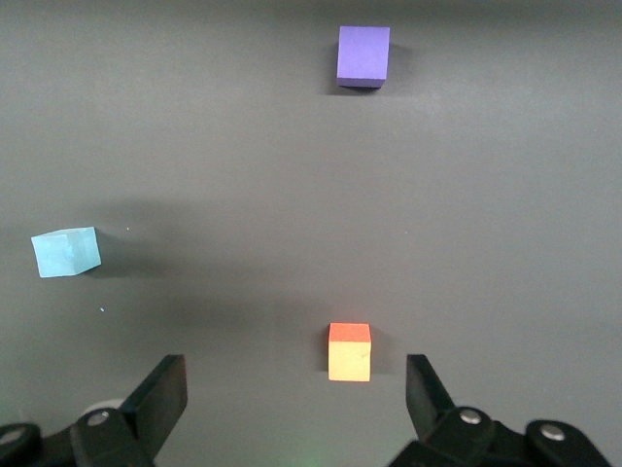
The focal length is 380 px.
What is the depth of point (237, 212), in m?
0.57
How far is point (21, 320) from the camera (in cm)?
64.2
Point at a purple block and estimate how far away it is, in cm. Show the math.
Location: (363, 44)
Endpoints: (339, 55), (387, 57)
Size in the image = sqrt((387 - 339)**2 + (57 - 55)**2) = 48 px
Actual size ~ 5.9 cm
Distance from the camera = focal length * actual size / size in the image = 380 * 5.9 / 48 = 46.7 cm
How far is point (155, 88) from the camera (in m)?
0.54
